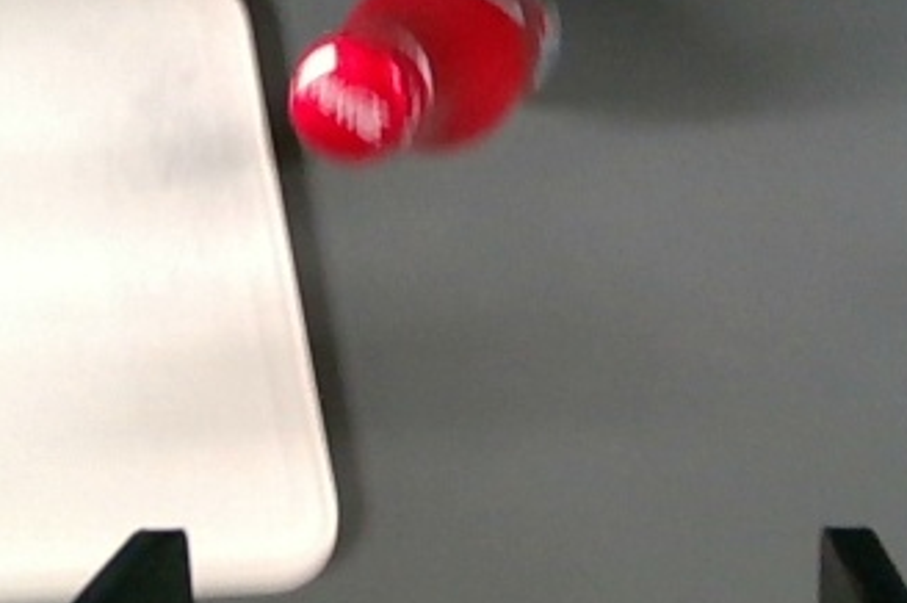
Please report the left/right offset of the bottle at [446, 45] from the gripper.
1.8 centimetres to the left
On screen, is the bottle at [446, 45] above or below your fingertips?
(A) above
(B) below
(A) above
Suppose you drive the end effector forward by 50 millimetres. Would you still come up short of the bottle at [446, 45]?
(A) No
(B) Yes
(B) Yes
